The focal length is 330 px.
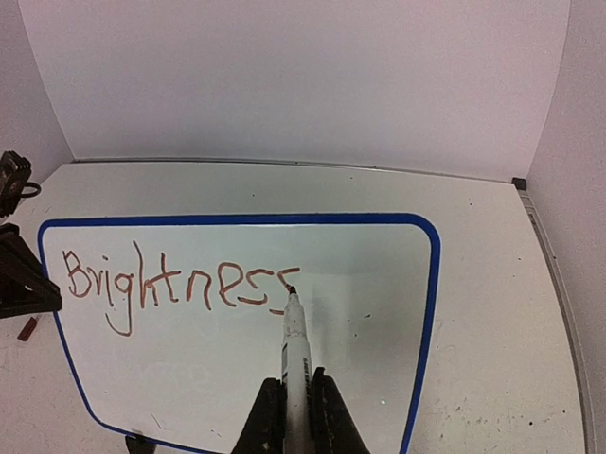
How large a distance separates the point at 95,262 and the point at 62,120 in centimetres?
81.9

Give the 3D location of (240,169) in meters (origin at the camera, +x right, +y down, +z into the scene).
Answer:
(-0.107, -0.110, 0.615)

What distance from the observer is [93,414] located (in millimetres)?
244

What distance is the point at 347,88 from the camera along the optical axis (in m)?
0.517

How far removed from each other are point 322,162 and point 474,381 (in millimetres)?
476

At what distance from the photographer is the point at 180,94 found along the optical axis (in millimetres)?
603

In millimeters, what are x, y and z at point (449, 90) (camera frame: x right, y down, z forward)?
(254, -226, 467)

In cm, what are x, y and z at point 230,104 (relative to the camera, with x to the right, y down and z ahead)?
(-12.6, -23.8, 59.5)

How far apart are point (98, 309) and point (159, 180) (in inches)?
18.12

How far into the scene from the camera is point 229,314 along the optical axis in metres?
0.199

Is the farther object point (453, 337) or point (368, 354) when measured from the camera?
point (453, 337)

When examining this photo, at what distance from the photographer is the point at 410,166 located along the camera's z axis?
0.585 m

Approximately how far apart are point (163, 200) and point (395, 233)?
489 mm

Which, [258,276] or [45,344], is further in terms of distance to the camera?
[45,344]

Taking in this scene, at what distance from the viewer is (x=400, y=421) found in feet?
0.672

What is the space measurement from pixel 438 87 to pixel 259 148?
0.363m

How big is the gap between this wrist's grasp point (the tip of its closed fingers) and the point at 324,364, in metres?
0.113

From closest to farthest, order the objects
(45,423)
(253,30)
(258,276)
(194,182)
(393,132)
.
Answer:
(258,276), (45,423), (253,30), (393,132), (194,182)

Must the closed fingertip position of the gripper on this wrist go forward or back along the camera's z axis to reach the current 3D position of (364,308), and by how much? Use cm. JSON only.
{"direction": "forward", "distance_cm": 9.5}

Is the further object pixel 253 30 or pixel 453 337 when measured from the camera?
pixel 253 30

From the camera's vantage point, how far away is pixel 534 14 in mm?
329

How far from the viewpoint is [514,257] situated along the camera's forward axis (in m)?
0.384

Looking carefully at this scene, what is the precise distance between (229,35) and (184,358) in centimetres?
52.0

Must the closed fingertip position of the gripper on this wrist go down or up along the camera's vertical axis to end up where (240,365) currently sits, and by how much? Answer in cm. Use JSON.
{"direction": "down", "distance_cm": 4.4}

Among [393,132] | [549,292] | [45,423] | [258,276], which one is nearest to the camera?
[258,276]

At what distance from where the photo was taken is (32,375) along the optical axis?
1.010 ft

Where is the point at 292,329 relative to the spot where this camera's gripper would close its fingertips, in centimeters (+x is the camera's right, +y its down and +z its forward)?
(-0.4, -1.1, 2.9)
